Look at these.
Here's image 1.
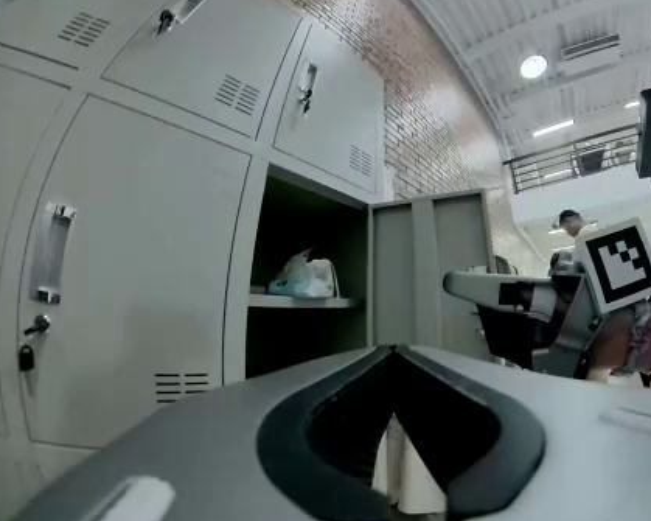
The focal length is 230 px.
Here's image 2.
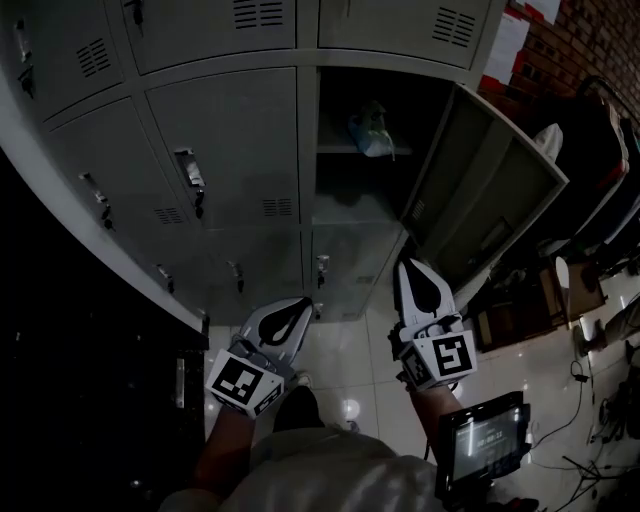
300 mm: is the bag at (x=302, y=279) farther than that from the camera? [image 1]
Yep.
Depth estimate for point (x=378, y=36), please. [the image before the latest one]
1398 mm.
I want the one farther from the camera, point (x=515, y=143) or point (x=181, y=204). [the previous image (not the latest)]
It's point (x=515, y=143).
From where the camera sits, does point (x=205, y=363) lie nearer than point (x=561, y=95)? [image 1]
Yep.
